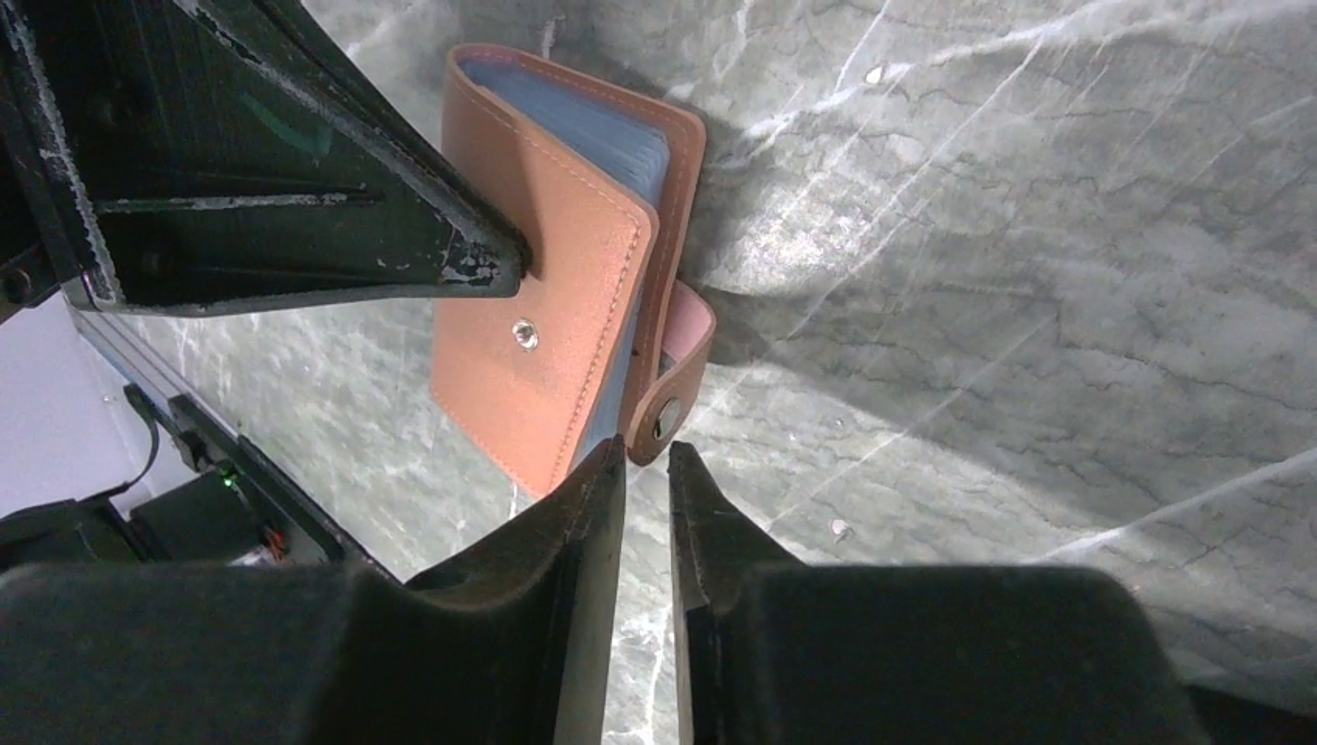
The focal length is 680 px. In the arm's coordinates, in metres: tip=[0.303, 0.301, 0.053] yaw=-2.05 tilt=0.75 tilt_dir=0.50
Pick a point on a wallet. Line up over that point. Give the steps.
Wallet: at (569, 360)
Spot straight below the gripper: (741, 385)
Gap right in the picture ~ -0.033 m
Gap up in the picture ~ 0.009 m
Picture right, in the arm's axes = (cos(yaw), sin(yaw)) = (cos(-2.05), sin(-2.05)) = (-0.461, -0.887)
Picture up, in the arm's axes = (-sin(yaw), cos(yaw)) = (0.887, -0.461)
Move = gap right * picture right + gap up * picture up = -0.033 * (-0.461, -0.887) + 0.009 * (0.887, -0.461) = (0.023, 0.025) m
Goal = tip + move = (0.303, 0.301) + (0.023, 0.025) = (0.326, 0.326) m
Distance to move = sqrt(0.023**2 + 0.025**2) = 0.034 m
Lined up already (within 0.02 m)? 0.034 >= 0.02, so no
